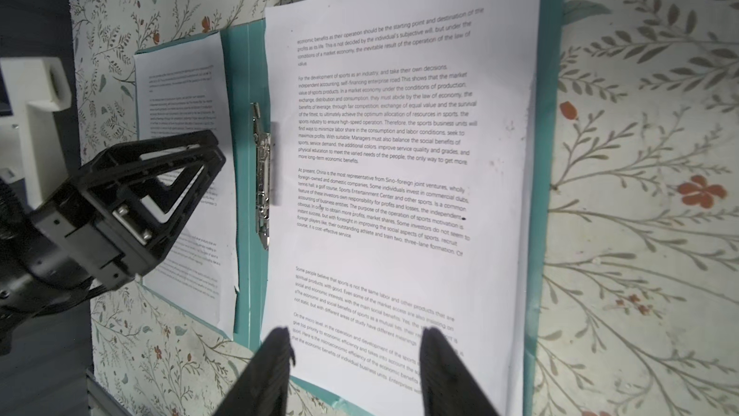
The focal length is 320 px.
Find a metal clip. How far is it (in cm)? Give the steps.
Position in the image: (262, 173)
Endpoints: (261, 127), (266, 248)
Size in the image = √((266 - 261)² + (248 - 127)²) = 121 px
Physical size ≈ 10.7 cm
Depth = focal length · physical size / size in the image = 320 · 10.7 / 121 = 28.3 cm
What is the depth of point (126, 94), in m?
0.45
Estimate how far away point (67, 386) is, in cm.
59.2
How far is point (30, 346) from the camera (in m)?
0.55
